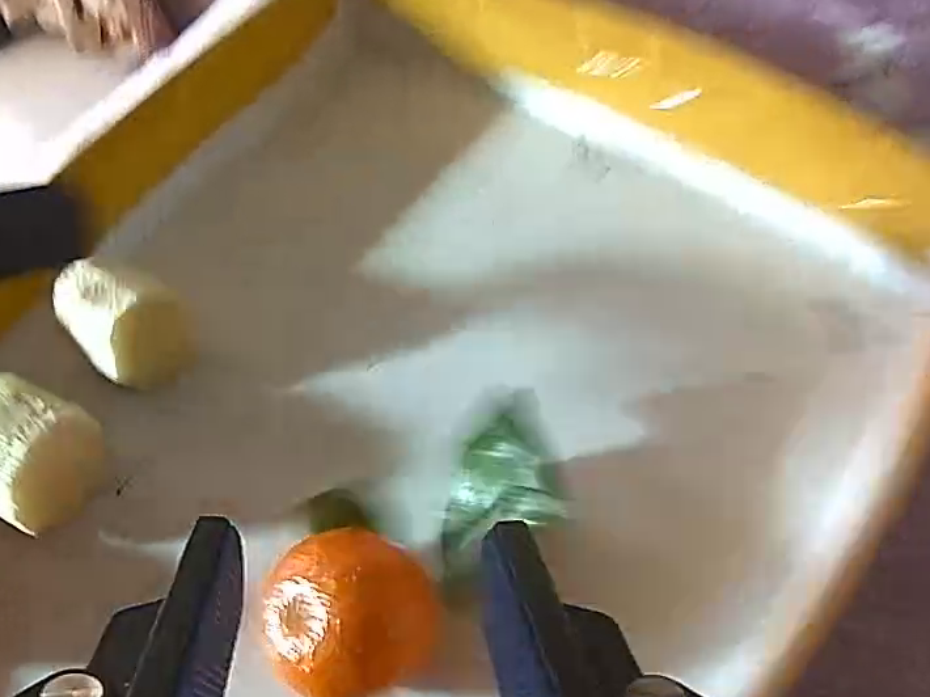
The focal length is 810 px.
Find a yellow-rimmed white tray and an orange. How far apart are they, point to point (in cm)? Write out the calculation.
Yellow-rimmed white tray: at (414, 194), depth: about 24.2 cm
Orange: at (349, 620), depth: about 14.3 cm
Gap in the image plane: about 9.7 cm
Depth gap = 24.2 - 14.3 = 9.9 cm
Total distance = sqrt(gap in the image plane^2 + depth gap^2) = sqrt(9.7^2 + 9.9^2) = 13.9 cm
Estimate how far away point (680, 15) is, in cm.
25.7
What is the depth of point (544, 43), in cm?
23.0
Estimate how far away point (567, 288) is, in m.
0.210
